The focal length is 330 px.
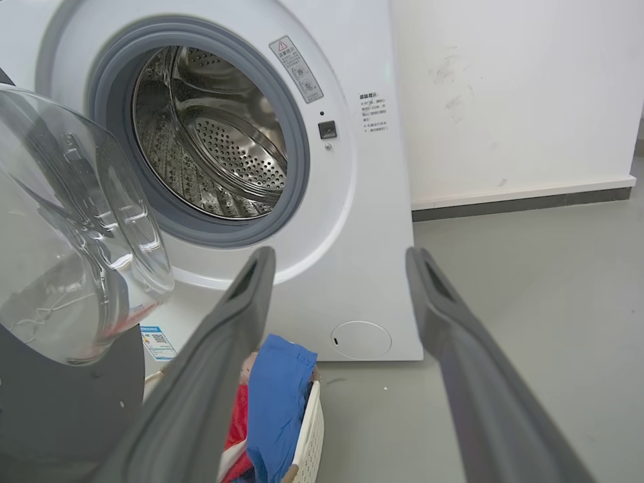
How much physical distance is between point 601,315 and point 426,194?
56.6 centimetres

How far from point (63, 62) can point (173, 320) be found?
47.5 centimetres

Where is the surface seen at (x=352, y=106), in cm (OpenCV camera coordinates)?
(3.6, -16.3, 40.1)

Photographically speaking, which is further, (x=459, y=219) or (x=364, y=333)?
(x=459, y=219)

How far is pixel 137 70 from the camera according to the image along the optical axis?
483mm

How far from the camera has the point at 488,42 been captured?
32.40 inches

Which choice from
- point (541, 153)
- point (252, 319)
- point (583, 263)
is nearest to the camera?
point (252, 319)

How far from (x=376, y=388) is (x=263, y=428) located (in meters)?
0.27

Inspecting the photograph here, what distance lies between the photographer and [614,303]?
670 millimetres

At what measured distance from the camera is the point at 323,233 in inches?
20.66

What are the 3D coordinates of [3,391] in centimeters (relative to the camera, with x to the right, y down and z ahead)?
(-19.5, 9.2, 20.0)

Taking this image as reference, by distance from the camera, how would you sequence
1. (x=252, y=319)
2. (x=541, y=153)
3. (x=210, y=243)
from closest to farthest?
1. (x=252, y=319)
2. (x=210, y=243)
3. (x=541, y=153)

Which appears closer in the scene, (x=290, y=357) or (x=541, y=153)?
(x=290, y=357)

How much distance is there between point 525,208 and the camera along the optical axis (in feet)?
3.38

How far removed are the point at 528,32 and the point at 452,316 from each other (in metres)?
1.02

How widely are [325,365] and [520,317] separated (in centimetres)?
43.3

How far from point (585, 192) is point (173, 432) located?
1.24 meters

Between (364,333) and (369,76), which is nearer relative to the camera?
(369,76)

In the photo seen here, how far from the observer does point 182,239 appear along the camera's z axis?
23.21 inches

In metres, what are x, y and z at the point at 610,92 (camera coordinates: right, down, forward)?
(0.759, -0.393, 0.823)

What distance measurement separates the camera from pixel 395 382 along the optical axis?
0.64 meters

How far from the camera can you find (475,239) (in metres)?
0.97

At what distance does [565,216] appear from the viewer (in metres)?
0.96
